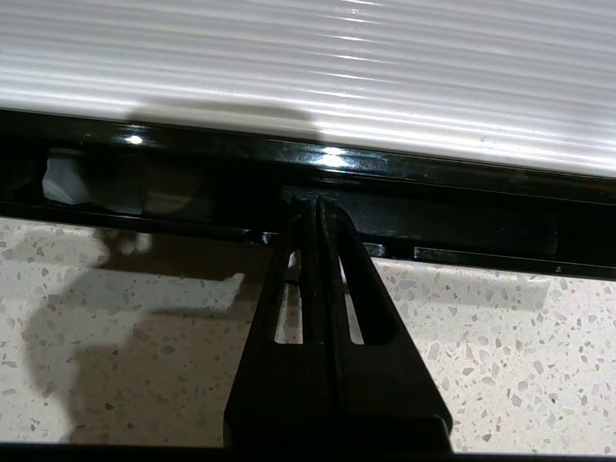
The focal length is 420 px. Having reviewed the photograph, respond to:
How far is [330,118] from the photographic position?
10.9 cm

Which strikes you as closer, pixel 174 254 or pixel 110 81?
pixel 110 81

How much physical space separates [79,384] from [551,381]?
195 millimetres

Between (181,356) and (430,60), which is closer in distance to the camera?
(430,60)

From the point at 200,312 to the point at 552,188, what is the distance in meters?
0.126

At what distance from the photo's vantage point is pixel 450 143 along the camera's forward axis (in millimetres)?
113

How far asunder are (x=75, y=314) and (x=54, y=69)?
98 mm

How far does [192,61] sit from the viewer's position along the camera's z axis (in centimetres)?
10.5

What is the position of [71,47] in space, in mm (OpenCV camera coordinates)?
(-59, -46, 101)

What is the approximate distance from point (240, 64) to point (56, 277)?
115 mm

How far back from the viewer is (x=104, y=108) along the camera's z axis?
0.100m

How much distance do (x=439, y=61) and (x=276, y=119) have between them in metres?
0.047

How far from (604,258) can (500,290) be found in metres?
0.047

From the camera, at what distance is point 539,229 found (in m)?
0.159

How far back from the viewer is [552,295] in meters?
0.184

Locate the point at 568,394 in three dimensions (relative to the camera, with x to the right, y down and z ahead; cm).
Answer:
(11.0, 7.0, 18.2)

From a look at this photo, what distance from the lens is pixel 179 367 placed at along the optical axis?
0.163 m

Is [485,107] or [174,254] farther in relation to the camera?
[174,254]

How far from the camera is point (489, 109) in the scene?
0.116m

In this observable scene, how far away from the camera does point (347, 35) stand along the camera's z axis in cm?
11.2

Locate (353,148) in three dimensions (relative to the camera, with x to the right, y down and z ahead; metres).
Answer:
(0.012, -0.021, 0.110)
